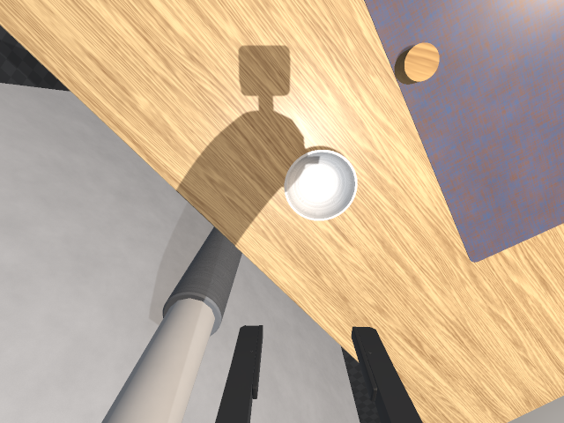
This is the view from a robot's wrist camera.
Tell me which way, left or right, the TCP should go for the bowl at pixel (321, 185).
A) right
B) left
A
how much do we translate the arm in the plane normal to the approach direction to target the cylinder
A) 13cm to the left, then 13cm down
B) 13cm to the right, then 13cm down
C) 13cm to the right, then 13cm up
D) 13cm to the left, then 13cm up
C
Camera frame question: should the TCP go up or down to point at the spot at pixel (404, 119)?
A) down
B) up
B
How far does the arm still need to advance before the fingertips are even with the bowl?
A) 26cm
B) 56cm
A
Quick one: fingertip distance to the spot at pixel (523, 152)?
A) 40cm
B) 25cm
A
